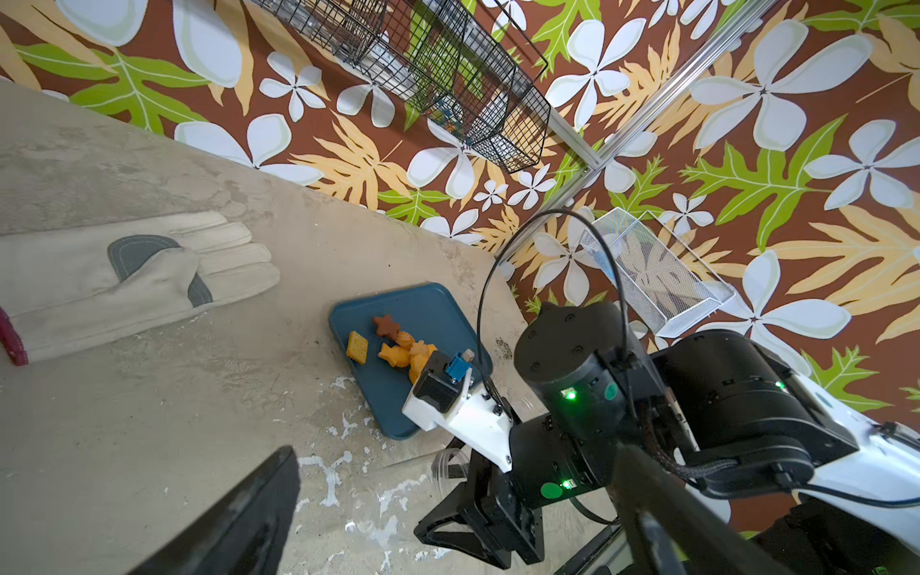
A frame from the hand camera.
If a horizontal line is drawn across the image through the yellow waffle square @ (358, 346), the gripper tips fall below it.
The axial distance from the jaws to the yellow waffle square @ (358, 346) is 0.327 m.
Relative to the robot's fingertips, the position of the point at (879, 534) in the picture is lower.
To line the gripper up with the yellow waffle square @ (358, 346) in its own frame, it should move 0.148 m left and 0.205 m down.
